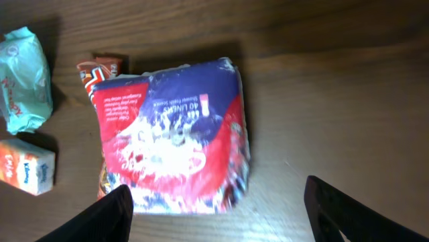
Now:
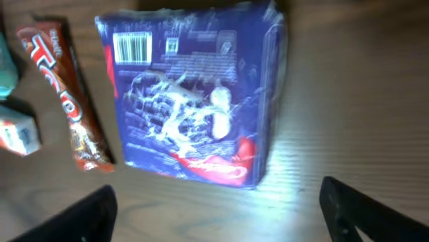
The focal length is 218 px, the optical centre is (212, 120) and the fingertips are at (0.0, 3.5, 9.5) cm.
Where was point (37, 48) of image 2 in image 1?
[94, 78]
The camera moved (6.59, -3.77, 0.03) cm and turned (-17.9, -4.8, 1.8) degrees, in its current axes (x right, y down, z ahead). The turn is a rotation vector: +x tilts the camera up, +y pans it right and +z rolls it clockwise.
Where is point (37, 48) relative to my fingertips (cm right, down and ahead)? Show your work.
Match in image 1: (94, 78)
Lens distortion: small
Corrected for the turn = (94, 78) rotated by (17.9, 4.8, -1.8) degrees = (103, 8)
Disparity in x = 103 - 37 = 66 px
Pixels from centre = 103 - 212 = -109 px
Depth = (focal length × move right - pixels from centre × move ahead) / disparity = (218 × 6.59 - (-109) × 0.03) / 66 = (1436.62 - (-3.27)) / 66 = 1439.89 / 66 = 21.8 cm
Right of the camera ≈ -17.8 cm
Down from the camera ≈ -7.3 cm
From the fingertips = (right, down, depth) - fingertips = (-17.8, -7.3, 21.8) - (0.0, 3.5, 9.5) = (-17.8, -10.8, 12.3) cm
Between the fingers? no
